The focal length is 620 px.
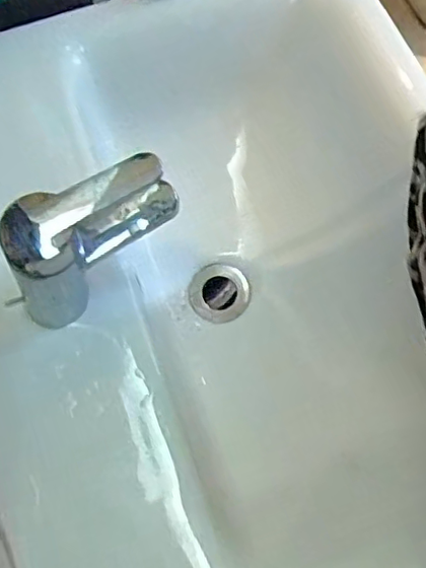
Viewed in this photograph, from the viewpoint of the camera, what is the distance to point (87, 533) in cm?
43.1

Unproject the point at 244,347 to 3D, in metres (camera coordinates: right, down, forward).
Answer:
(0.030, 0.058, 0.588)

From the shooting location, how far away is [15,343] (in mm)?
466

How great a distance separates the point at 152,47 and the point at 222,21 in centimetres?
7.4

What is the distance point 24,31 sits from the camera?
21.35 inches

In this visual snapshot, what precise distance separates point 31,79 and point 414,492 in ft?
1.517

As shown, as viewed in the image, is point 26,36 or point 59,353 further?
point 26,36

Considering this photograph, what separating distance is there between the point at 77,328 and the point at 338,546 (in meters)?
0.240

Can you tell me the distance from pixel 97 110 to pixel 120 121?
0.078ft

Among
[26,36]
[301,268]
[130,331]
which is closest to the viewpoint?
[130,331]

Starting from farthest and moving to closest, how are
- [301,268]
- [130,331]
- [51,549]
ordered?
1. [301,268]
2. [130,331]
3. [51,549]

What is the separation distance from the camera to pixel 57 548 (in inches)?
16.71

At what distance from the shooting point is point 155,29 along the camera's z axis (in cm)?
55.7

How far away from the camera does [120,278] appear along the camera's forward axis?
0.472 m

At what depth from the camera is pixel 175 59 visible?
1.892ft

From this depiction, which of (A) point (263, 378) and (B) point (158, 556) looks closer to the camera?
(B) point (158, 556)

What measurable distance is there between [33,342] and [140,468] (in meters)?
0.118

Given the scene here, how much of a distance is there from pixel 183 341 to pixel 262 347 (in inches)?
2.94

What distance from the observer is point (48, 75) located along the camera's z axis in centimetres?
54.6

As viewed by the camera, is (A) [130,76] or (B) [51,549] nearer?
(B) [51,549]

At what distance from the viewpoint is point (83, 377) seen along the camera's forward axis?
0.460 metres

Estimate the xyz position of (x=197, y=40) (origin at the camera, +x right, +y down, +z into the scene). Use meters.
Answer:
(-0.016, -0.237, 0.575)

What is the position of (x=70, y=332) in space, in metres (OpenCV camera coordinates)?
(-0.105, 0.034, 0.470)
